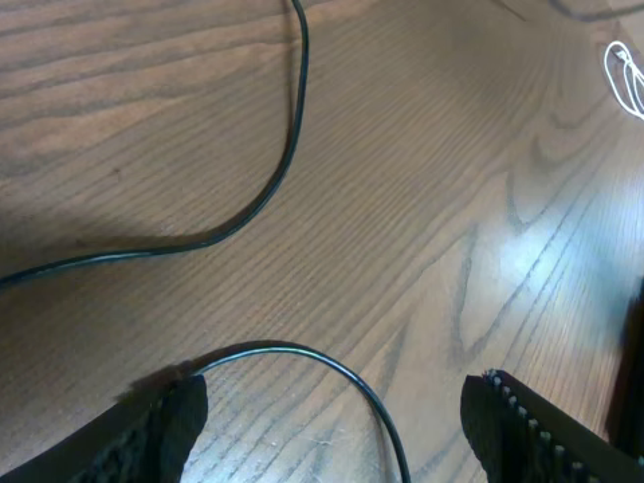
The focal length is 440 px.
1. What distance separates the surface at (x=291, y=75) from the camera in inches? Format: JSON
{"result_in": 11.2}
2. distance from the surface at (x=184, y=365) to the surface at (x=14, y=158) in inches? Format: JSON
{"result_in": 4.5}
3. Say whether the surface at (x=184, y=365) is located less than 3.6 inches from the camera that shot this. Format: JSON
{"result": false}
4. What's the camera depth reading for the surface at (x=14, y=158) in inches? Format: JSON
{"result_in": 7.4}
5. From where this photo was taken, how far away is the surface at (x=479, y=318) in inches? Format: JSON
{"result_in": 11.9}
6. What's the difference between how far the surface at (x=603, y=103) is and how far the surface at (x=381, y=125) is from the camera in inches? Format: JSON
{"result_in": 9.1}
